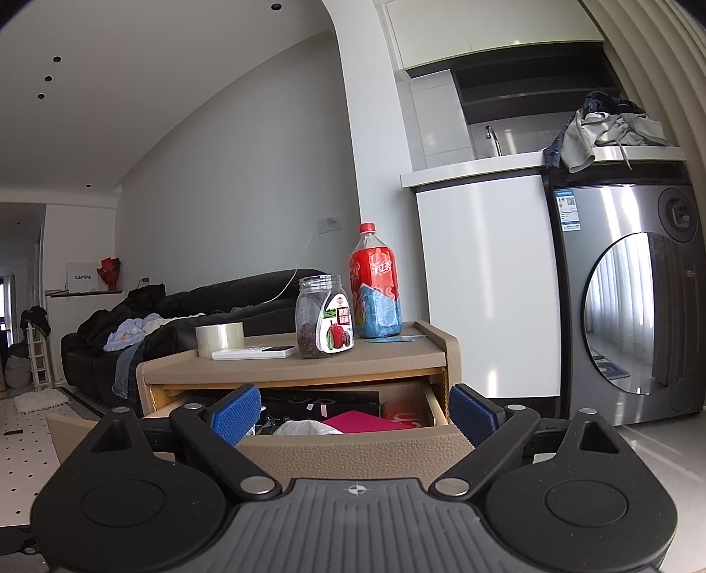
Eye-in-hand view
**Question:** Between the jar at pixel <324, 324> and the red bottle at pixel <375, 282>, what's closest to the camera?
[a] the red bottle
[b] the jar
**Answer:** b

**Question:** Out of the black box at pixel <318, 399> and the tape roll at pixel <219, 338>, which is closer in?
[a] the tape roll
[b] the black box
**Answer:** b

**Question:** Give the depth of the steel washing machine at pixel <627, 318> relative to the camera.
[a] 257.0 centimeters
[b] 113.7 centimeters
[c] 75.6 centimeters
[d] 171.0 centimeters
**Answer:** c

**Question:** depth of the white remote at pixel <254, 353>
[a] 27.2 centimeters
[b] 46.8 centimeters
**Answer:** b

